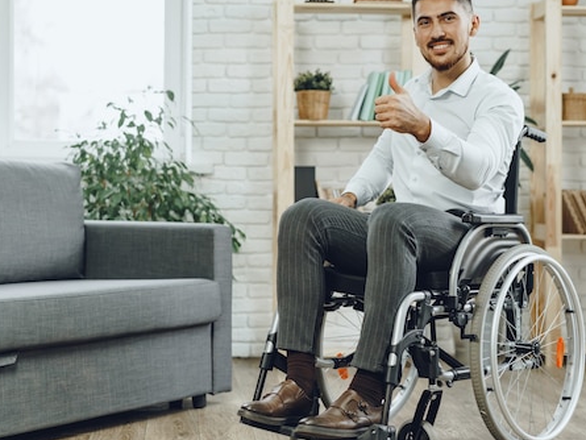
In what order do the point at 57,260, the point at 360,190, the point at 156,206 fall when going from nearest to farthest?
the point at 360,190, the point at 57,260, the point at 156,206

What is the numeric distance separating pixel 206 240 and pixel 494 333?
3.80 feet

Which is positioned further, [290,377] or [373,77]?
[373,77]

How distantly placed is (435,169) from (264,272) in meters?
1.91

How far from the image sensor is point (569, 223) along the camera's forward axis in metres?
4.29

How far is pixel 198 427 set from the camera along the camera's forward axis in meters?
2.90

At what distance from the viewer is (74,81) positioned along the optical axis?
14.7 feet

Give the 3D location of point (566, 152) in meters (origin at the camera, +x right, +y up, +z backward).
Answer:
(1.25, 0.31, -4.51)

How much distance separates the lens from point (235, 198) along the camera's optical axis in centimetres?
437

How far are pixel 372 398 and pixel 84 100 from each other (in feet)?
8.88

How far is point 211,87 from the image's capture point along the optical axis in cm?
436

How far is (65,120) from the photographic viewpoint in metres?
4.46

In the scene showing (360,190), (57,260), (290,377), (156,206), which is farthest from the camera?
(156,206)

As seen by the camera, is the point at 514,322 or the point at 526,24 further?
the point at 526,24

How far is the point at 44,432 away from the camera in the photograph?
281cm

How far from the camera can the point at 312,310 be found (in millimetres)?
2316

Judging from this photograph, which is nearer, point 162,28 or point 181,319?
point 181,319

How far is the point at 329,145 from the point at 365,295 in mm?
2212

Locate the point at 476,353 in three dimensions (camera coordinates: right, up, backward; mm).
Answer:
(420, -307, -2273)

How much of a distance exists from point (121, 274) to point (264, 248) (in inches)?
45.8

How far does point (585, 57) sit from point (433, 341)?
8.35ft

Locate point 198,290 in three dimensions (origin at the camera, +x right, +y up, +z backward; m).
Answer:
(-0.29, -0.22, -3.05)

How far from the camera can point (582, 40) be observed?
4497mm
